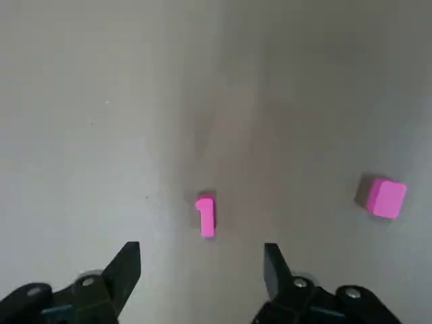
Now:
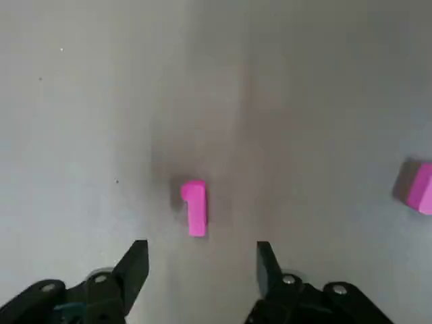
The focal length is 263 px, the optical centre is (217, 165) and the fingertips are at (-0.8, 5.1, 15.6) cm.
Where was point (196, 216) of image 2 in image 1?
[206, 221]
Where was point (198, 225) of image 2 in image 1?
[208, 229]
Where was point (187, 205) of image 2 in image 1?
[200, 213]
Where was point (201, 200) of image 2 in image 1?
[211, 209]
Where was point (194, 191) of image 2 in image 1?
[205, 202]
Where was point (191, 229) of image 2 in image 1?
[202, 232]
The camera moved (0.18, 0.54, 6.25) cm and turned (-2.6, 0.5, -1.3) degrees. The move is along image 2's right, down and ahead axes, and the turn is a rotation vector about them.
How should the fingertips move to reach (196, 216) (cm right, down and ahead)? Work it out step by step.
Match in image 1: (206, 221)
Lens distortion: small
Corrected for the turn = (206, 221) rotated by (2.6, -0.5, 1.3) degrees = (203, 208)
Parallax in y = 208 − 216 = -8 px, too small to triangulate
Depth ≈ 18.0 cm
Right of the camera = (x − centre x) × depth / focal length = (196 − 217) × 18.0 / 263 = -1.4 cm
Down from the camera = (y − centre y) × depth / focal length = (216 − 165) × 18.0 / 263 = 3.5 cm
From the fingertips = (right, down, depth) − fingertips = (-1.4, 3.5, 18.0) − (-0.8, 5.1, 15.6) = (-0.6, -1.6, 2.4) cm
Between the fingers? no
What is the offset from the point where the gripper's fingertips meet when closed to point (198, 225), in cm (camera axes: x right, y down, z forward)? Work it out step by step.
Match in image 1: (208, 229)
Lens distortion: small
Corrected for the turn = (208, 229) rotated by (2.6, -0.5, 1.3) degrees = (205, 216)
Parallax in y = 216 − 225 = -9 px, too small to triangulate
Depth ≈ 18.2 cm
Right of the camera = (x − centre x) × depth / focal length = (198 − 217) × 18.2 / 263 = -1.3 cm
Down from the camera = (y − centre y) × depth / focal length = (225 − 165) × 18.2 / 263 = 4.2 cm
From the fingertips = (right, down, depth) − fingertips = (-1.3, 4.2, 18.2) − (-0.8, 5.1, 15.6) = (-0.5, -0.9, 2.6) cm
Between the fingers? no
